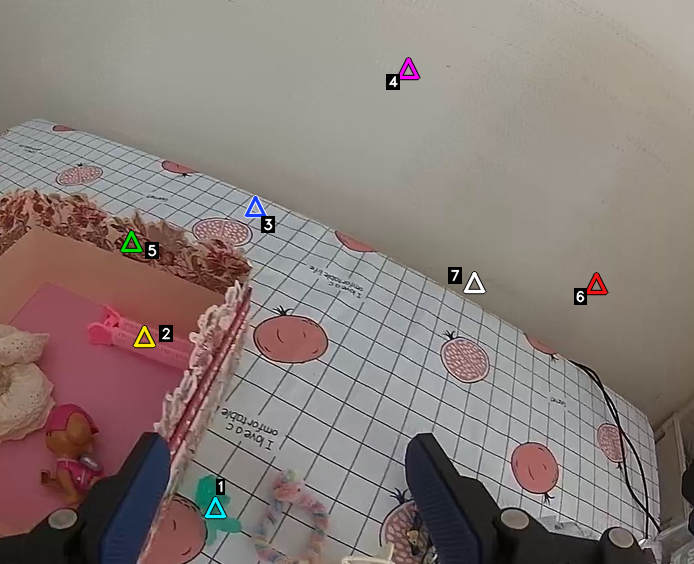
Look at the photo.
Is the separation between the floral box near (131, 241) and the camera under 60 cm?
yes
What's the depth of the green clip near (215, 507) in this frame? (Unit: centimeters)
Estimated at 21.2 cm.
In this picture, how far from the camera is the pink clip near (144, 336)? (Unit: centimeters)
Around 30.1 cm.
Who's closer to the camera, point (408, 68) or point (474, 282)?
That would be point (408, 68).
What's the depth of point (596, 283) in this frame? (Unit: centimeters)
Its depth is about 50.7 cm.
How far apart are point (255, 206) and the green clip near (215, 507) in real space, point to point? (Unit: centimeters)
I get 40.6 cm.
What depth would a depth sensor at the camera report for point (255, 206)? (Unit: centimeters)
Maybe 53.4 cm.
